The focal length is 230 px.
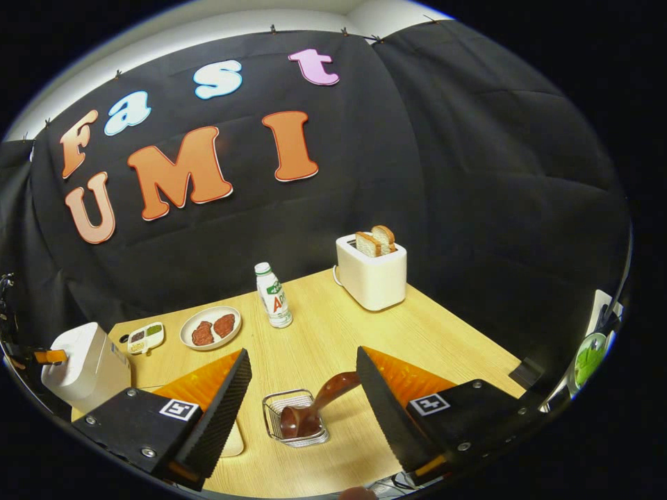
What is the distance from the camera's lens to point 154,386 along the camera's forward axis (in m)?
0.301

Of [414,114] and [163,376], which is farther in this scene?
[414,114]

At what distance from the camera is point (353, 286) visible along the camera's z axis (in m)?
0.572

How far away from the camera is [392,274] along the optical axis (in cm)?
48.7

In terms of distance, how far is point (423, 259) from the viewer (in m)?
1.039

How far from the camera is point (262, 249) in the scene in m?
0.798

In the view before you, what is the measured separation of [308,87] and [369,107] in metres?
0.264

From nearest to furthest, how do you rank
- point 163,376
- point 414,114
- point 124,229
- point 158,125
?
point 163,376 < point 158,125 < point 124,229 < point 414,114

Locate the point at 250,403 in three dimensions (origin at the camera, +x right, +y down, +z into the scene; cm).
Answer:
(-13.7, 31.7, 28.9)

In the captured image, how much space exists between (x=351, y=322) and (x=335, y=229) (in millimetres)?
471

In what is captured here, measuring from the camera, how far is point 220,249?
0.739 m

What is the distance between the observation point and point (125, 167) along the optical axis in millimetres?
486

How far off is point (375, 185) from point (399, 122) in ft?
1.206

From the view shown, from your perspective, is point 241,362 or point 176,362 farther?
point 176,362

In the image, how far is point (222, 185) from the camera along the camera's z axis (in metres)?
0.668

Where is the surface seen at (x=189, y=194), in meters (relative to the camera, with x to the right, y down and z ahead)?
(-0.495, -0.226, 0.632)

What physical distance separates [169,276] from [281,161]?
669mm
